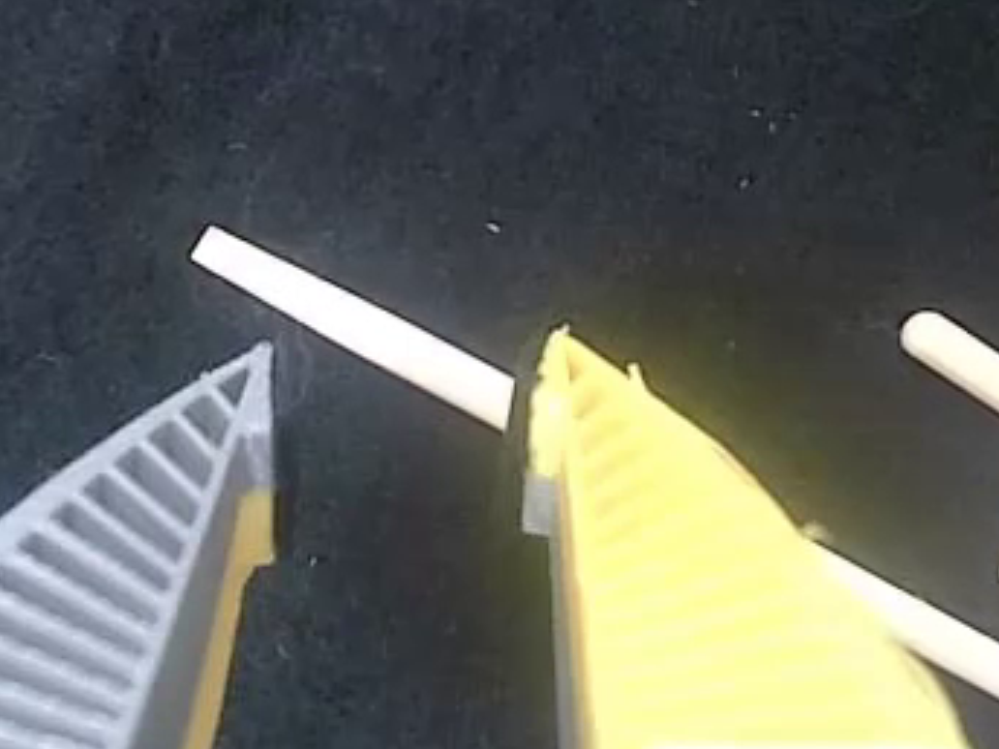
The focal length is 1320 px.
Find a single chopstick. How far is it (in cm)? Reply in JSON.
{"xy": [315, 300], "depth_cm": 15.0}
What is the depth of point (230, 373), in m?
0.124
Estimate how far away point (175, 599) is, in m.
0.095
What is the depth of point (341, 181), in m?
0.150
